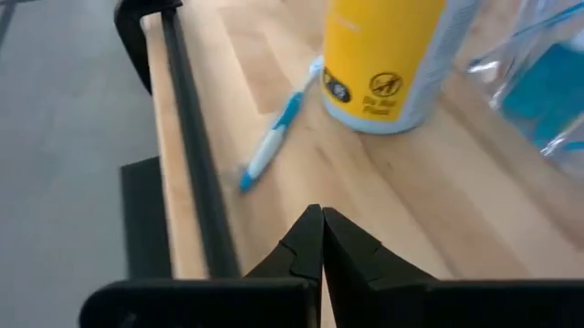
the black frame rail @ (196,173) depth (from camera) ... 224 mm
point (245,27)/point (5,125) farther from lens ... point (5,125)
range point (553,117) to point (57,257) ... 1374 mm
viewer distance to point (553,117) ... 245 mm
